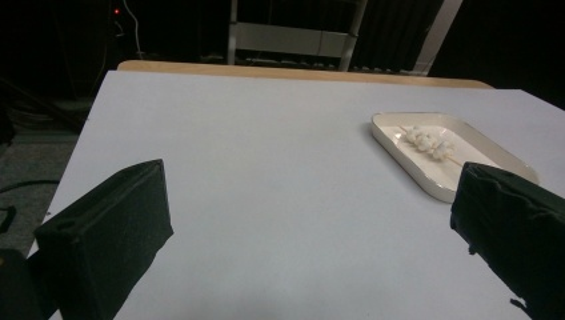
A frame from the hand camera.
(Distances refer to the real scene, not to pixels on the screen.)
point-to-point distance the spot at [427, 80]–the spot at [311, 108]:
0.395 metres.
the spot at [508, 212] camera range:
0.067 metres.
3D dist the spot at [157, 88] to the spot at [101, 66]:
1.142 metres.
